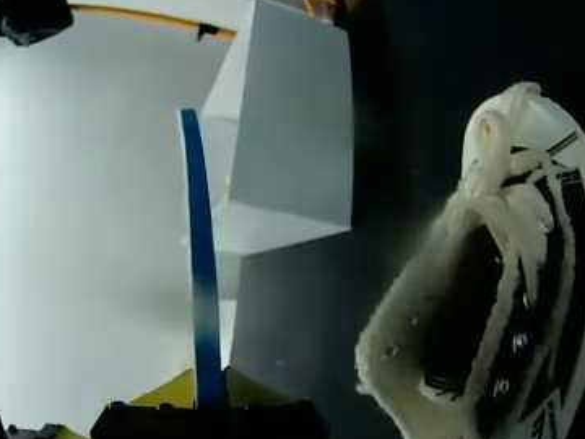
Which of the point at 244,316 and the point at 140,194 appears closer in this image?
the point at 244,316

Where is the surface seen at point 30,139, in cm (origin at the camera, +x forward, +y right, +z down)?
(127.6, -122.8, -42.9)

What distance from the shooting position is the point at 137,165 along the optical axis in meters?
1.47

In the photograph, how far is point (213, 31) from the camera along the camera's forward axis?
49.76 inches

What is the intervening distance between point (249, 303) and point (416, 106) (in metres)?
0.46

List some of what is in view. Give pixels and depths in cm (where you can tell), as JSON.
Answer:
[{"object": "white shoe", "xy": [496, 353], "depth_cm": 9.9}, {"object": "white box", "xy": [285, 140], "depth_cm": 35.8}, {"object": "insole", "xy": [199, 353]}]

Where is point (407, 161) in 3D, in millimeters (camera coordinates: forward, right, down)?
(309, 109, -54)

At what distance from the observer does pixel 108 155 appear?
142.2cm

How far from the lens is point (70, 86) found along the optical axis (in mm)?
1392

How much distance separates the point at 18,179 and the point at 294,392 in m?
1.57

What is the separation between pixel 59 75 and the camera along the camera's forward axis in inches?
54.15

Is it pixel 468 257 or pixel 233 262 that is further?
pixel 233 262

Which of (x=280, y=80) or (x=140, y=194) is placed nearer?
(x=280, y=80)

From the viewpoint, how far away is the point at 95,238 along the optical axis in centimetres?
133.5

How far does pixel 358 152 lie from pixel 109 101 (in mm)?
1527

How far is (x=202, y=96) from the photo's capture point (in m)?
1.66

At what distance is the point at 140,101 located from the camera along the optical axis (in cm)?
152.7

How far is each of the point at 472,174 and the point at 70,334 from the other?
5.161 ft
